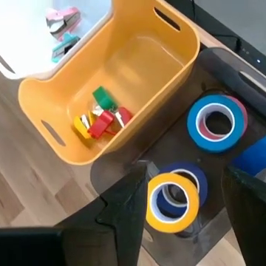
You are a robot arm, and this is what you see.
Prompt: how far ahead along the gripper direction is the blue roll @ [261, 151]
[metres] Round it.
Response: Approximately 0.12 m.

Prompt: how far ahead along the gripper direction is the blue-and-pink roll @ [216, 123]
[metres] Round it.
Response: Approximately 0.19 m.

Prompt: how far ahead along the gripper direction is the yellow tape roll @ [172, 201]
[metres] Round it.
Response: Approximately 0.13 m.

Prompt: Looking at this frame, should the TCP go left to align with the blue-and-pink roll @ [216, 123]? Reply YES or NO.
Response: NO.

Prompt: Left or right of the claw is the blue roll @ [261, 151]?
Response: That's right.

